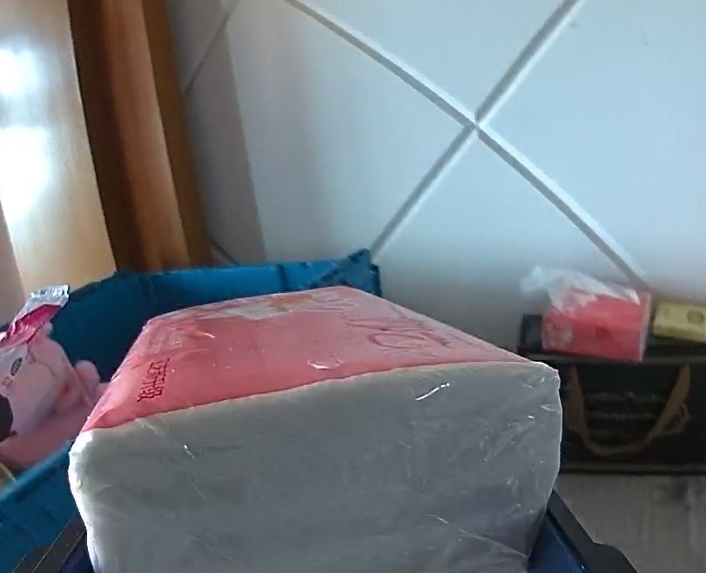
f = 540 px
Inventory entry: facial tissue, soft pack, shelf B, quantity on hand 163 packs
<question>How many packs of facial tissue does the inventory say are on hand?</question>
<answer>163 packs</answer>
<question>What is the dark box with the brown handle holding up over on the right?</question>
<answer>A small pink package and a yellowish one are sitting on top of it.</answer>
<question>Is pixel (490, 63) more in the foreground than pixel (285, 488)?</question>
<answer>Nope</answer>
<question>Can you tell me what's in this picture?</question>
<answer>A large plastic-wrapped pack with a pink top and white sides fills the foreground, with a blue bin holding pink items behind it and a dark box with more packages on it by a pale wall with crossing lines.</answer>
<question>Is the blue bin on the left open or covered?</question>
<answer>It is open at the top.</answer>
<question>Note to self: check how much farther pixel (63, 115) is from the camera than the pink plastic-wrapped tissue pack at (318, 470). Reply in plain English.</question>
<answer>From the viewpoint, pixel (63, 115) is farther than the pink plastic-wrapped tissue pack at (318, 470) by approximately 0.680 metres.</answer>
